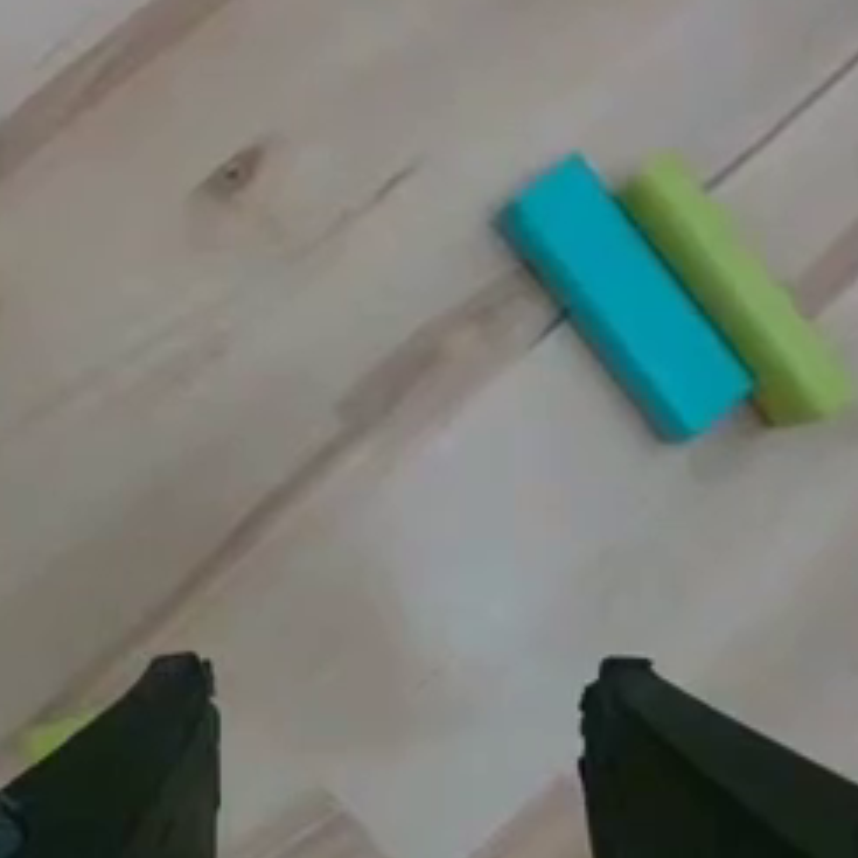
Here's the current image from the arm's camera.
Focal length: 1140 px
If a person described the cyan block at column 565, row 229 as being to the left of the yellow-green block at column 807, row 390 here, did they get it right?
yes
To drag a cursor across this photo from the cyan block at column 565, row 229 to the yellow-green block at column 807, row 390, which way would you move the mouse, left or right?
right
